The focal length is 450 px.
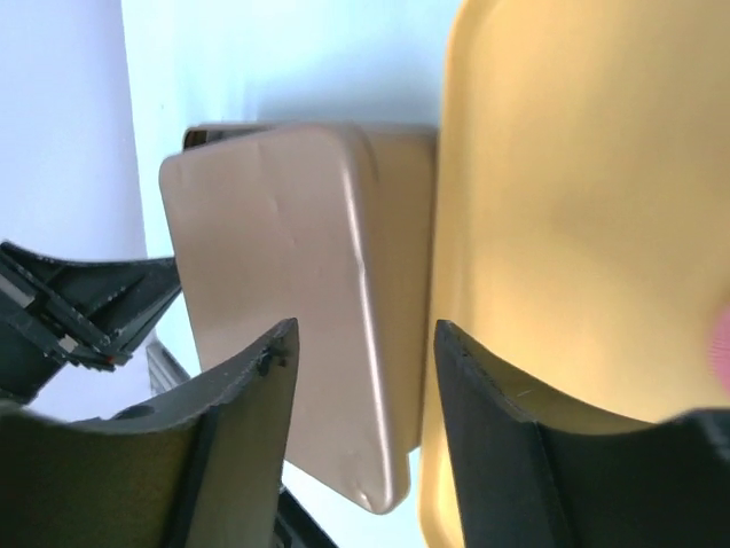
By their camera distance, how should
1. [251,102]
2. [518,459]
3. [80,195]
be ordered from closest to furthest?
1. [518,459]
2. [251,102]
3. [80,195]

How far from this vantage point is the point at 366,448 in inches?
7.86

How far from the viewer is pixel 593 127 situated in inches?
6.30

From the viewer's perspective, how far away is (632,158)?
15.3cm

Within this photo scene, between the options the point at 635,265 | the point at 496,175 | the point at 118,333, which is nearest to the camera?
the point at 635,265

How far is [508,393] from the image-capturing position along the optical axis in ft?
0.275

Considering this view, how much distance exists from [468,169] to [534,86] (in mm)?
44

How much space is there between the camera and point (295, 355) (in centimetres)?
13.6

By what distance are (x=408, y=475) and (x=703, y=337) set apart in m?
0.132

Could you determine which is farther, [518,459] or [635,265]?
[635,265]

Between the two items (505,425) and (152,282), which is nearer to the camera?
(505,425)

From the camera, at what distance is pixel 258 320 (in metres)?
0.243

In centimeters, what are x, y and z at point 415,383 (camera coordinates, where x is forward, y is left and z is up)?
(22.9, -2.6, -5.6)

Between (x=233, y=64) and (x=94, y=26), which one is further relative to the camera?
(x=94, y=26)

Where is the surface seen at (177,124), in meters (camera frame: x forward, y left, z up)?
(0.448, 0.188, 0.149)

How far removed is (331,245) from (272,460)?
0.310 ft

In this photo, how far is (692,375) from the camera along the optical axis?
0.149m

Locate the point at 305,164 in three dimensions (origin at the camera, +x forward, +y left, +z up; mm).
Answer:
(184, 24, 45)

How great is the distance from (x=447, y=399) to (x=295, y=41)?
0.820 feet

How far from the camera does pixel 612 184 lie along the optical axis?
0.159 metres

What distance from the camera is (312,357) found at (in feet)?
0.691

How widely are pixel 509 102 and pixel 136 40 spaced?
0.469 m

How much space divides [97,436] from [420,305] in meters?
0.185
